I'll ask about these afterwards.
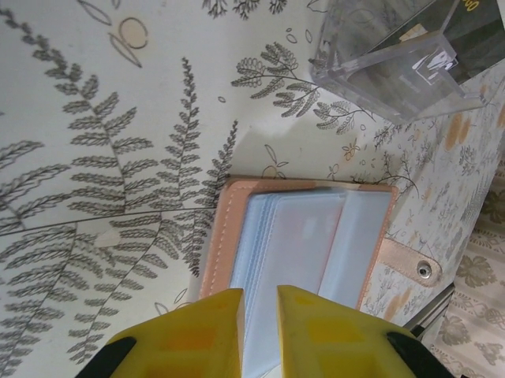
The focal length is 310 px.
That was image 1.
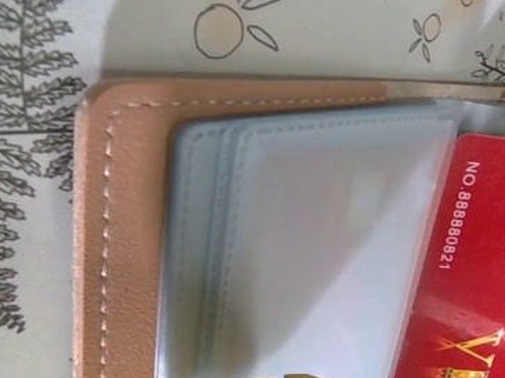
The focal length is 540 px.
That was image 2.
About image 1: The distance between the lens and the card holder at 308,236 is 14.7 centimetres.
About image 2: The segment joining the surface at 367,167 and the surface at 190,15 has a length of 4.2 centimetres.
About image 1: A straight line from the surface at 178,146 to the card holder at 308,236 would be 7.9 centimetres long.
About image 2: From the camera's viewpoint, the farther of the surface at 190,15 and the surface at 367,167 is the surface at 367,167.
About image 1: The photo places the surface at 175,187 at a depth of 10.2 centimetres.
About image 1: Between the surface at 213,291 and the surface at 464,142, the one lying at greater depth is the surface at 464,142.
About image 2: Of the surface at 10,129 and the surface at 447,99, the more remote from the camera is the surface at 447,99.
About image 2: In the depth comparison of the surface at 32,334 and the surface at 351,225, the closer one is the surface at 32,334.
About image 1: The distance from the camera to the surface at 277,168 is 13.5 centimetres.
